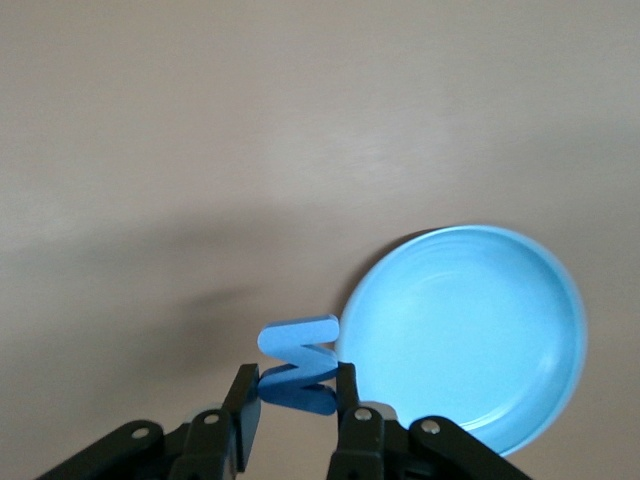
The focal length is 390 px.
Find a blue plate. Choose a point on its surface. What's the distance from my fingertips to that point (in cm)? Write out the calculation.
Where the fingertips would meet: at (296, 382), depth ≈ 16.4 cm
Blue plate: at (463, 329), depth ≈ 31.8 cm
Ahead = object depth - fingertip depth = 31.8 - 16.4 = 15.4 cm
Right of the fingertips ≈ 12.7 cm
Down from the fingertips ≈ 1.3 cm
Total distance = √(ahead² + right² + down²) = √(15.4² + 12.7² + 1.3²) = 20.0 cm
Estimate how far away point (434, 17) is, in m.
0.296
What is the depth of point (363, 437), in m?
0.106
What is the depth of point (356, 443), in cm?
10.2
